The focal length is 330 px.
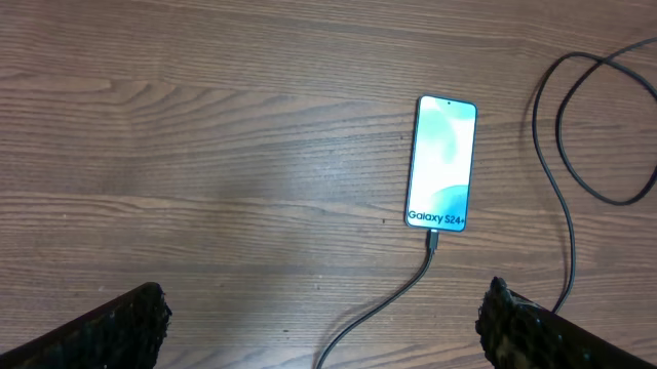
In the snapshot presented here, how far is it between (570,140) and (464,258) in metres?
0.215

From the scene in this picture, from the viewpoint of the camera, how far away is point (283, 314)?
1.216 ft

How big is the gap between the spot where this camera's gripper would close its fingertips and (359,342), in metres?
0.325

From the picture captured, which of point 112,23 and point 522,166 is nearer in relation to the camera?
point 112,23

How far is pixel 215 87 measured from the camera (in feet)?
1.216

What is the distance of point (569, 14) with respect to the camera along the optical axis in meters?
0.444

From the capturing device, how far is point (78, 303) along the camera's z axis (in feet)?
1.116

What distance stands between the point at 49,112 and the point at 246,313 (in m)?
0.297

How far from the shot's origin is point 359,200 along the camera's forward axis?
0.389m

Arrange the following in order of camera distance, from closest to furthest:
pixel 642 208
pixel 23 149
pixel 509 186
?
1. pixel 23 149
2. pixel 509 186
3. pixel 642 208

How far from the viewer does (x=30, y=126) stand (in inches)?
13.42

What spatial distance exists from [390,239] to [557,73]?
0.317 metres

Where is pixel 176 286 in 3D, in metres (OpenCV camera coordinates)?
(-0.164, 0.109, 0.355)

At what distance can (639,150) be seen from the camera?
1.477 feet

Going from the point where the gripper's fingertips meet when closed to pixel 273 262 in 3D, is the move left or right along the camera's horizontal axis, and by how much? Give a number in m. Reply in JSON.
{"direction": "left", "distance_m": 0.061}

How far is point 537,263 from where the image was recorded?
16.53 inches

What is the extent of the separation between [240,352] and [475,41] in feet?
1.529

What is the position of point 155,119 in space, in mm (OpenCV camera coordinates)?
(-189, -71, 360)

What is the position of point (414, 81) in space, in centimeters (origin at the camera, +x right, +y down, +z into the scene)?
(10.3, -12.6, 40.6)

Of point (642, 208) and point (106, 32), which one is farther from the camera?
point (642, 208)

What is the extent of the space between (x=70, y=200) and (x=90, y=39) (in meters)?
0.173

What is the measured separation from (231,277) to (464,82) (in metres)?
0.363

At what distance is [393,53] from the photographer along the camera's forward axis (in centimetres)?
40.4

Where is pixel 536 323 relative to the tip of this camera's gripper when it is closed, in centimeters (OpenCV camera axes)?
(4.8, -0.2, -2.1)

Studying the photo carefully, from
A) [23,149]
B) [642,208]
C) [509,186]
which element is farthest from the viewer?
[642,208]

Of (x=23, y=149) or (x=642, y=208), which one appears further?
(x=642, y=208)

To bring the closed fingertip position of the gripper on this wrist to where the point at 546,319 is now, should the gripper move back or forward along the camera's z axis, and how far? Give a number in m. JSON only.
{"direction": "back", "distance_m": 0.023}
